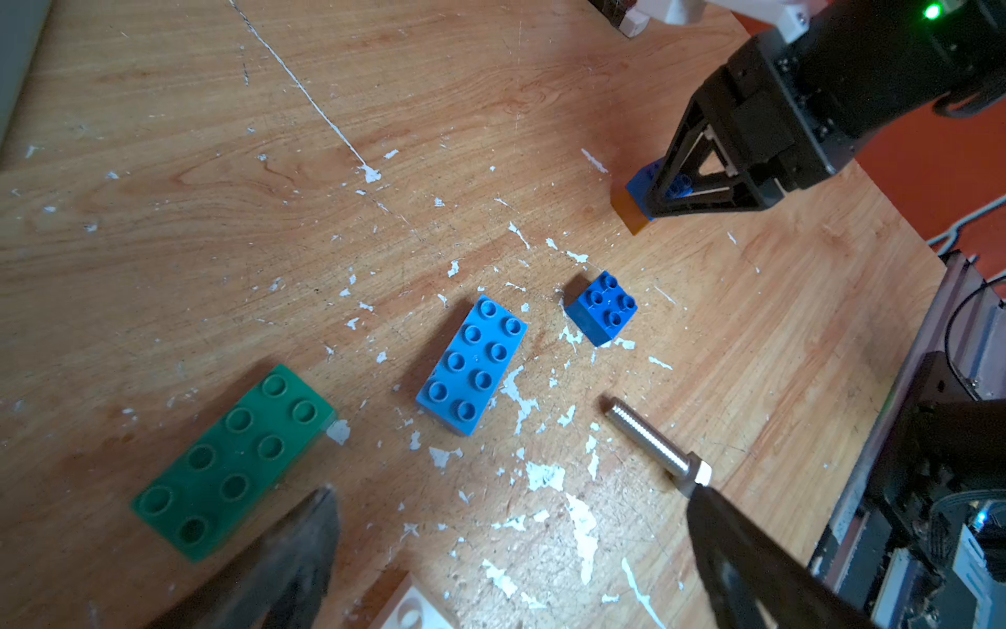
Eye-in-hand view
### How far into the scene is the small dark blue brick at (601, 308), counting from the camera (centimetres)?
approx. 22.0 cm

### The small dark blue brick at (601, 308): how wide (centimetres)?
approx. 3.7 cm

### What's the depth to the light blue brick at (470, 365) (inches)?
approx. 7.1 in

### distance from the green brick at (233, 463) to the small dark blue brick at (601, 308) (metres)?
approx. 0.194 m

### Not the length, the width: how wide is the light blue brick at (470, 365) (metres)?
approx. 0.032 m

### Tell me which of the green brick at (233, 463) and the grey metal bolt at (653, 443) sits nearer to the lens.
the green brick

